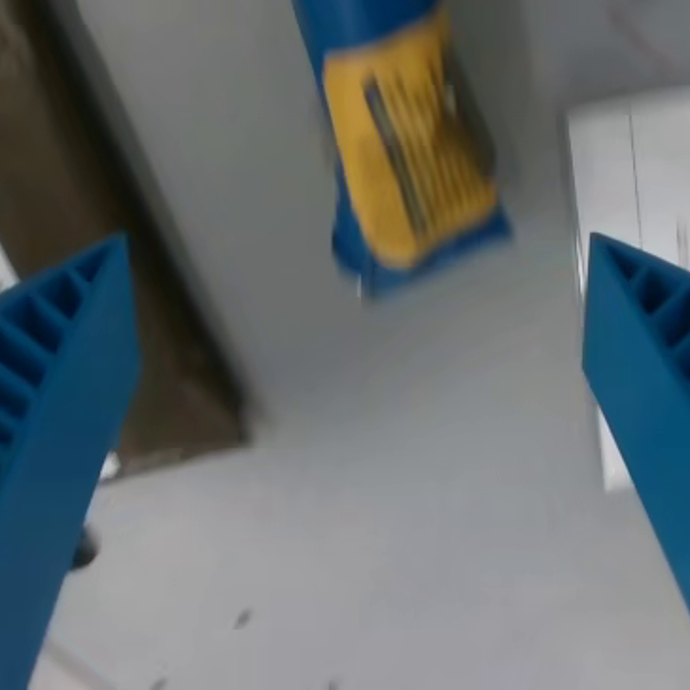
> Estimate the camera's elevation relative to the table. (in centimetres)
approximately 26.0 centimeters
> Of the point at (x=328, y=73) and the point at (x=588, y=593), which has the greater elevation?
the point at (x=328, y=73)
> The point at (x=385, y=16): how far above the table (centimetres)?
approximately 3.2 centimeters
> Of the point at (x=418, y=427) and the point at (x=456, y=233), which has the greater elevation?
the point at (x=456, y=233)
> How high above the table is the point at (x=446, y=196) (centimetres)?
approximately 2.8 centimeters
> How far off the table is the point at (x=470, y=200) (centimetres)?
approximately 2.4 centimeters
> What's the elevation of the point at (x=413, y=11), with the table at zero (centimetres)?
approximately 3.0 centimeters
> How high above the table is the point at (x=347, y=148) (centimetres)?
approximately 2.7 centimeters
